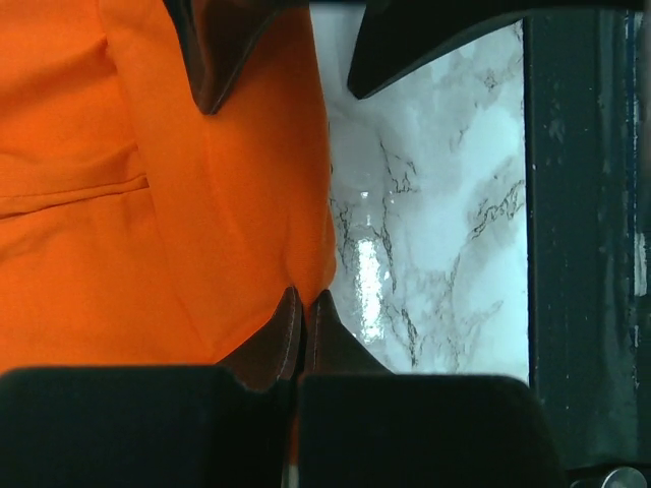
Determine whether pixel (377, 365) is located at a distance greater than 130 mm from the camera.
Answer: No.
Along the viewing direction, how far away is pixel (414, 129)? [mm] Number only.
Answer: 202
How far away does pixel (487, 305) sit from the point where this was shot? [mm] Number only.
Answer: 213
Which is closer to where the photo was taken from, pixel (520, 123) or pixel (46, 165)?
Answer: pixel (46, 165)
